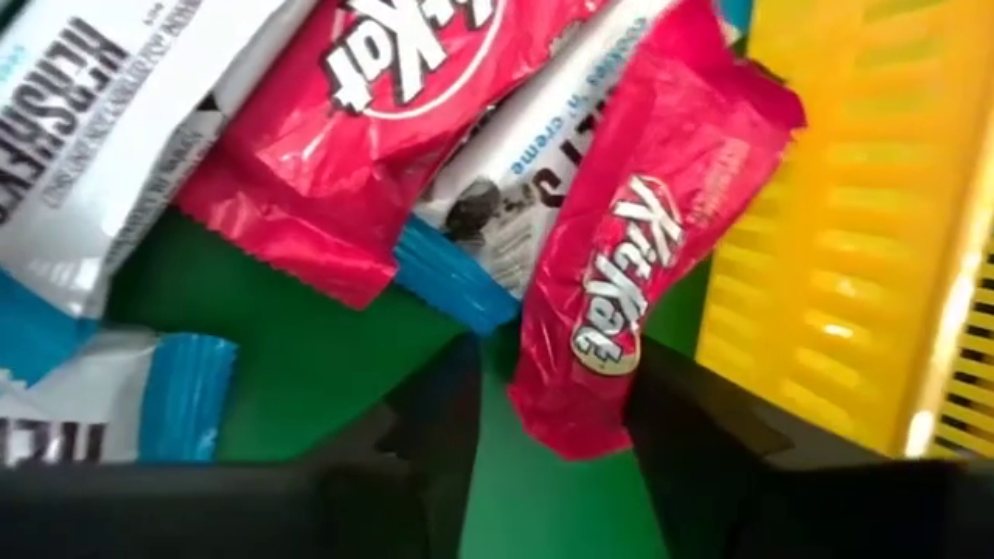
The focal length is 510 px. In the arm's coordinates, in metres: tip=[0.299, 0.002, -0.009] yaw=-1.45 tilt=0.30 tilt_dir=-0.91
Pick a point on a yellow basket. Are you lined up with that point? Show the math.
Yellow basket: pixel (850, 256)
Going straight down, the gripper lands at: (543, 365)
Gap right in the picture ~ 0.037 m
Gap up in the picture ~ 0.028 m
Picture right, in the arm's axes = (cos(yaw), sin(yaw)) = (cos(-1.45), sin(-1.45)) = (0.121, -0.993)
Picture up, in the arm's axes = (-sin(yaw), cos(yaw)) = (0.993, 0.121)
Move = gap right * picture right + gap up * picture up = 0.037 * (0.121, -0.993) + 0.028 * (0.993, 0.121) = (0.032, -0.033) m
Goal = tip + move = (0.299, 0.002) + (0.032, -0.033) = (0.331, -0.031) m
Length of the move = sqrt(0.032**2 + (-0.033)**2) = 0.046 m
Lined up (within 0.02 m)? 0.046 >= 0.02, so no
